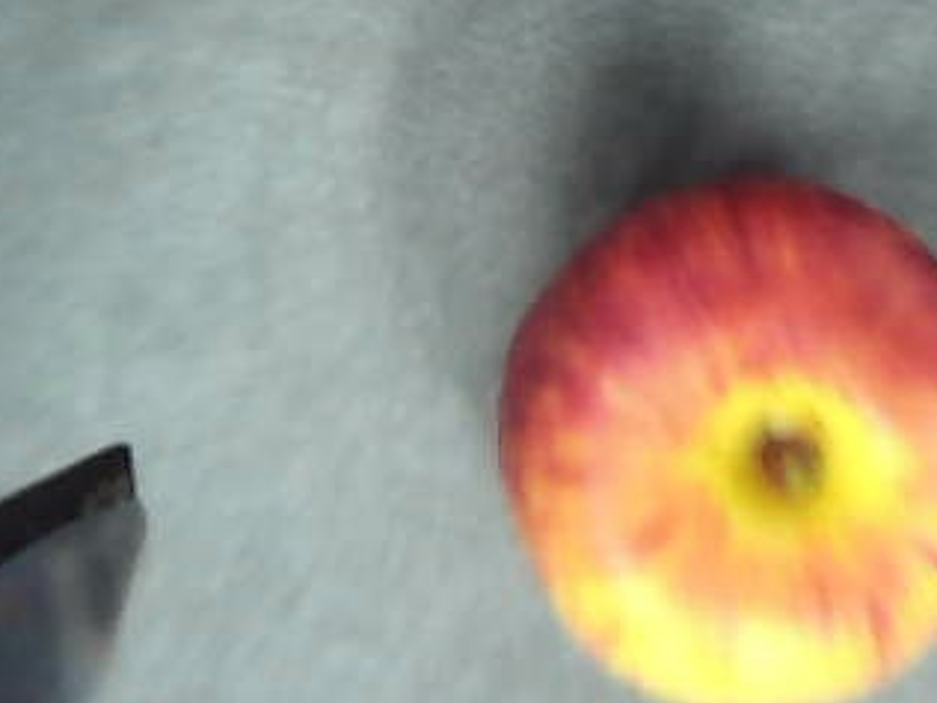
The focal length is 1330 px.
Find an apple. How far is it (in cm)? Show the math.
Pixel: (757, 437)
Opposite edges: (653, 203), (868, 688)
Span in the image = √((868 − 653)² + (688 − 203)²) = 531 px
Actual span ≈ 6.8 cm
Distance = focal length × actual span / span in the image = 1330 × 6.8 / 531 = 17.0 cm
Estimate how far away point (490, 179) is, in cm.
23.5
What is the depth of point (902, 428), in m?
0.169
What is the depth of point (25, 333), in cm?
23.4
